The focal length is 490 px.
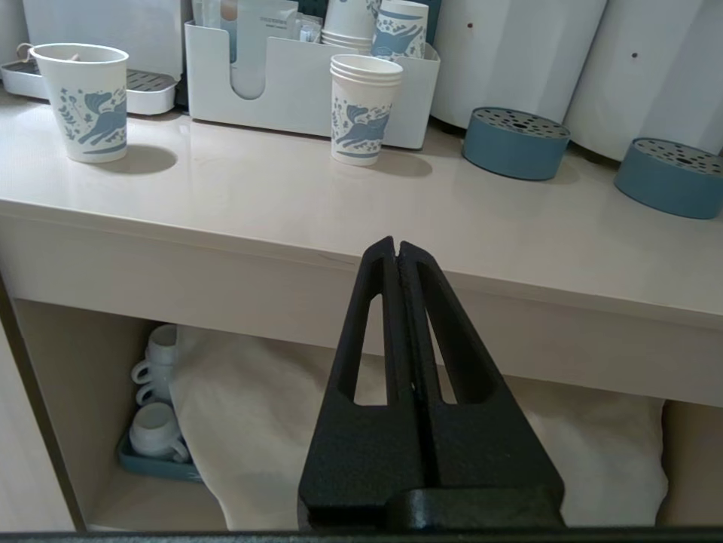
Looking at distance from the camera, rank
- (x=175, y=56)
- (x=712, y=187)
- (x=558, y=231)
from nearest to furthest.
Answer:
(x=558, y=231), (x=712, y=187), (x=175, y=56)

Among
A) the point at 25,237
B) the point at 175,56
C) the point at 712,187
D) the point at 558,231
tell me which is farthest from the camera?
the point at 175,56

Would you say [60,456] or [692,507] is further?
[692,507]

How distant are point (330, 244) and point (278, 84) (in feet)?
0.842

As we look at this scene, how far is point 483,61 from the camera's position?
2.001ft

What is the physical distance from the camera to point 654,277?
0.418m

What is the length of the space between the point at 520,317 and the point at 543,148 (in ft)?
0.794

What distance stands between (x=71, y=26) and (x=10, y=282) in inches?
13.80

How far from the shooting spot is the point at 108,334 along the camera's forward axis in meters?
0.630

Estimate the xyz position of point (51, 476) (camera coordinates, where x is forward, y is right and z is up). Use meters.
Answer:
(0.564, -0.360, -0.238)

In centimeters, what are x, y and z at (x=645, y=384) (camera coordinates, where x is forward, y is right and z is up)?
(43.8, 25.1, -10.0)

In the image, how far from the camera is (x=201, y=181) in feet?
1.464

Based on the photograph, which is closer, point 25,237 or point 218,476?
point 25,237

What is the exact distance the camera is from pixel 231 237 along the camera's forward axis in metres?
0.375

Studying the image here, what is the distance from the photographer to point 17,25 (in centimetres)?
58.3

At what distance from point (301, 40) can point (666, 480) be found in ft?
2.445

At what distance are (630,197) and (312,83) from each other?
1.263ft

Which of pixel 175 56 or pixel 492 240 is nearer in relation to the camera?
pixel 492 240

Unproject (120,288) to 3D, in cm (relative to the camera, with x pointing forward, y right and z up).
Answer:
(41.6, -20.4, -1.4)

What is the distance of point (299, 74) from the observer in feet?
1.779

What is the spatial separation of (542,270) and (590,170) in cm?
30.6

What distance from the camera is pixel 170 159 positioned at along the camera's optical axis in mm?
475

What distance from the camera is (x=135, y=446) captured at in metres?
0.705
